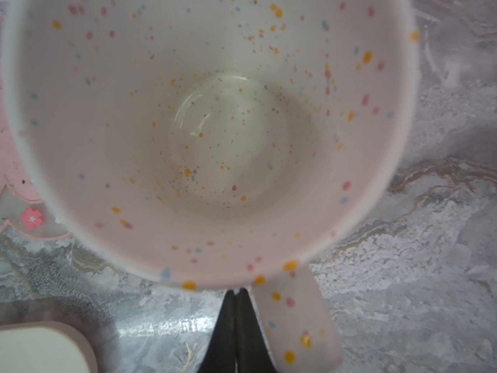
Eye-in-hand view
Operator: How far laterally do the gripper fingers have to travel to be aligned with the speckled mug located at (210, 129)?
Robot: Left 1.4 cm.
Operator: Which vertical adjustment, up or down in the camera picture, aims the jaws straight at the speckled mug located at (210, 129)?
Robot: Up.
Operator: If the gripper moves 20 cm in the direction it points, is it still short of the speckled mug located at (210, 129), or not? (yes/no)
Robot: No.
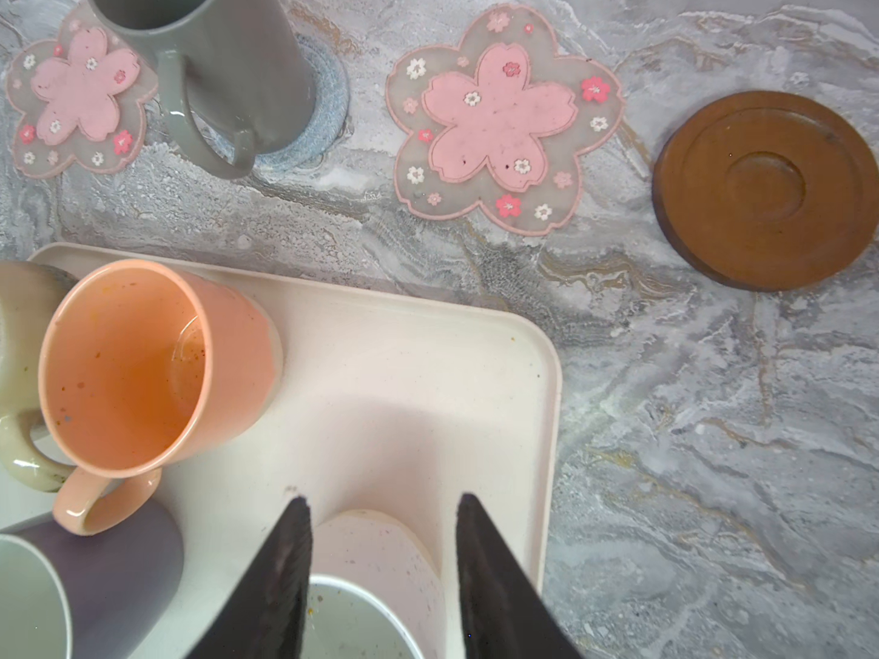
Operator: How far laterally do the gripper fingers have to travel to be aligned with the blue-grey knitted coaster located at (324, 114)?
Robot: Left 3.6 cm.
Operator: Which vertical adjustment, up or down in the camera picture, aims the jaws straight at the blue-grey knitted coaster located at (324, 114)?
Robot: Up.
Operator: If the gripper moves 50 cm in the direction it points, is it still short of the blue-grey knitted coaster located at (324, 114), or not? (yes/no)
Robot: No.
